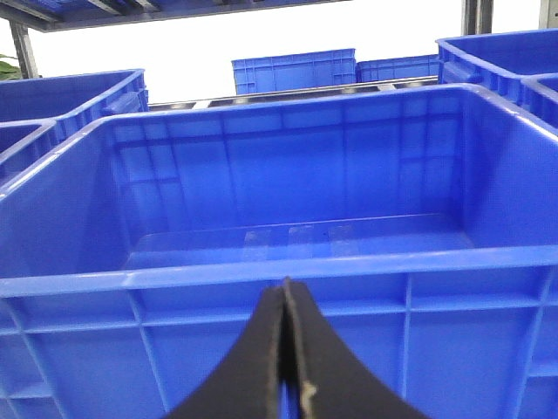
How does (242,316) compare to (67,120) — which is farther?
(67,120)

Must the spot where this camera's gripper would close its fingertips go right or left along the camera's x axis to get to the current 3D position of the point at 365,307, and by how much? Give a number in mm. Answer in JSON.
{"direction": "right", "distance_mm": 41}

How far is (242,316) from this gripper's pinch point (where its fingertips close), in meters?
0.110

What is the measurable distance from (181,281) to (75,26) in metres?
2.106

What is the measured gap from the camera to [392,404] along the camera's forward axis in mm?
64

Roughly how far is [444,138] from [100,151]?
0.386 m

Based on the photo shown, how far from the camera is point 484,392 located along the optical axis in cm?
24.3

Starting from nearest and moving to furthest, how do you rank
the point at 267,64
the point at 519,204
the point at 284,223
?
the point at 519,204 < the point at 284,223 < the point at 267,64

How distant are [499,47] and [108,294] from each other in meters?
0.767

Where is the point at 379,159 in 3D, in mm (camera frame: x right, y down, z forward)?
(114, -48, 501)

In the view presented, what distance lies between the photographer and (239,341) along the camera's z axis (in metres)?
0.085

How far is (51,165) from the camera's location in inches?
15.16

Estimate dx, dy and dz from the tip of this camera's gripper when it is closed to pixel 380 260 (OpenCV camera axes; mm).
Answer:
(46, -3, 87)

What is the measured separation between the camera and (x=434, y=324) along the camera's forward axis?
0.220 m

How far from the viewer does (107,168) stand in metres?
0.485

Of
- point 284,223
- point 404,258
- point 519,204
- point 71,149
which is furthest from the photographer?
point 284,223

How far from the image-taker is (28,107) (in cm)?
81.7

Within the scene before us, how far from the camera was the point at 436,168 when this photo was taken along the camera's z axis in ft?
1.657

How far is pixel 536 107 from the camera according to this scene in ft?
1.400

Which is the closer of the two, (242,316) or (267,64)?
(242,316)

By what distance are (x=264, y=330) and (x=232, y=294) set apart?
132 millimetres

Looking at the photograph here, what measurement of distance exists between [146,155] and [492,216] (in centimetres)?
38.1

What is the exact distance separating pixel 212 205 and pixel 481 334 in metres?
0.371

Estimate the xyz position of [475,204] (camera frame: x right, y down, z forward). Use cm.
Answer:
(20.4, 0.4, 45.4)

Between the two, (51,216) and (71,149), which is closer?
(51,216)

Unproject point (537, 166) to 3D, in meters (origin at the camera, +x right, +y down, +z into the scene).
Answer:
(0.197, -0.026, 0.332)

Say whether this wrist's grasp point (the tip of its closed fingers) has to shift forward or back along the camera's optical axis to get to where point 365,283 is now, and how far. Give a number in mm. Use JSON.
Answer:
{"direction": "forward", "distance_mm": 92}
